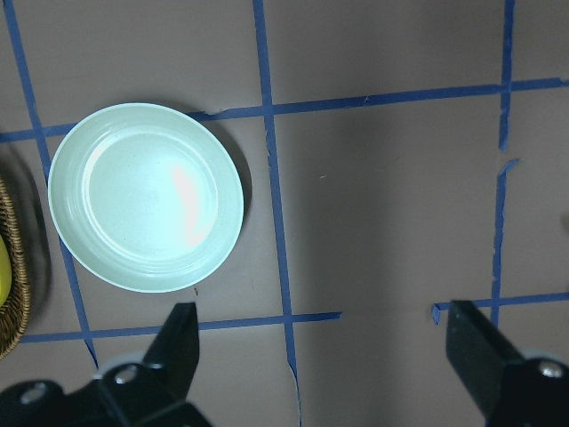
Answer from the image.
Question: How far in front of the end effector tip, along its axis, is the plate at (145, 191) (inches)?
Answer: approximately 10.9 in

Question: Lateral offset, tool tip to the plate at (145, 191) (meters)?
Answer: left: 0.171 m

